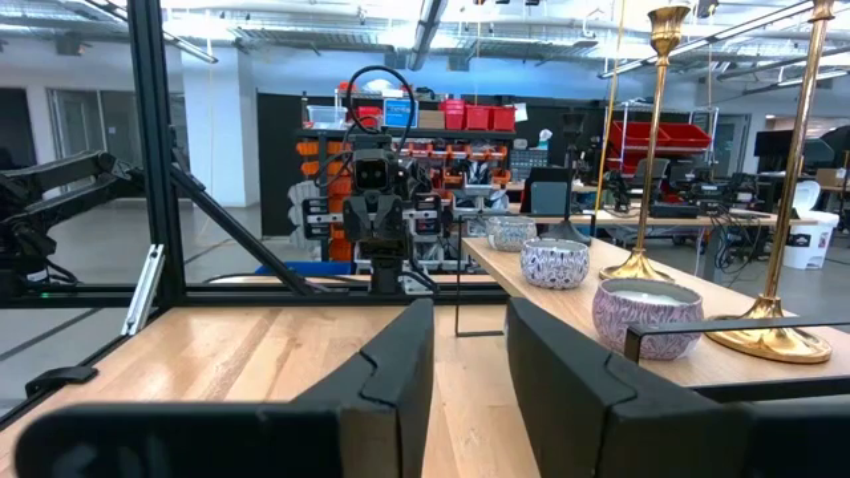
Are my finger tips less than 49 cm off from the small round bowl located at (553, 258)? Yep
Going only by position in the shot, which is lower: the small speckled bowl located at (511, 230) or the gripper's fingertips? The gripper's fingertips
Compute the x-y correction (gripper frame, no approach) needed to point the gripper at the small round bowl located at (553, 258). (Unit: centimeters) 9.8 cm right, 8.9 cm down
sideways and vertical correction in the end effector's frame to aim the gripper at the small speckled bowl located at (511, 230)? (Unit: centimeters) 9.0 cm right, 11.2 cm down
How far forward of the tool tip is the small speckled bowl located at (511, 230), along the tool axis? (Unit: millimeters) Around 390 mm
